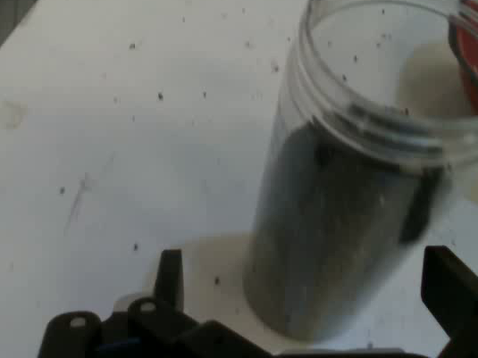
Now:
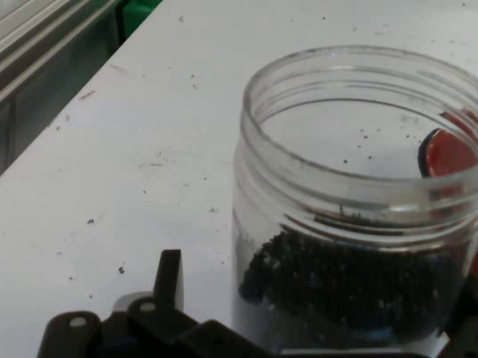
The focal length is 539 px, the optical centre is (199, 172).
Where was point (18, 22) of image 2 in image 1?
out of view
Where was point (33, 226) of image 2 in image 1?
[80, 46]
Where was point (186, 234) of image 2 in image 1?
[222, 67]
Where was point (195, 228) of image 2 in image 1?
[231, 61]
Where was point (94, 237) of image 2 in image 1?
[136, 63]
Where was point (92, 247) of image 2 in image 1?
[135, 72]
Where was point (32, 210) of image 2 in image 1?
[78, 30]
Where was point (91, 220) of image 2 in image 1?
[133, 46]
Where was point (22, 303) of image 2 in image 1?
[75, 118]
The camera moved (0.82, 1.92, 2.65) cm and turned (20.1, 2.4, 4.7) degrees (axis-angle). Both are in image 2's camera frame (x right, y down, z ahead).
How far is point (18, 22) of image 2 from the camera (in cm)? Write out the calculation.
In image 1: out of view, so can't triangulate
Depth: about 65.4 cm
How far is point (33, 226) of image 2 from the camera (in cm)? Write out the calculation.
In image 1: (80, 46)
Lens distortion: small
With the camera's turn undone = (80, 46) rotated by (-20.1, -2.4, -4.7) degrees = (56, 248)
Disparity in x = 56 - 33 = 23 px
Pixels from centre = 56 - 199 = -143 px
Depth = (focal length * move right - pixels from centre * move ahead) / disparity = (539 * 0.82 - (-143) * 2.65) / 23 = (441.98 - (-378.95)) / 23 = 820.93 / 23 = 35.7 cm
